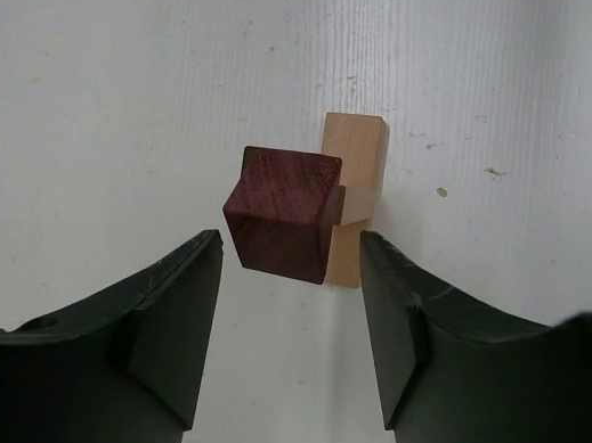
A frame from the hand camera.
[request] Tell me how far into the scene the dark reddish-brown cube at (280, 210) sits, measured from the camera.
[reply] 12.8 cm.
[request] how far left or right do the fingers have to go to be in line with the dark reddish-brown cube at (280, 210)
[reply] Left 0.1 cm.
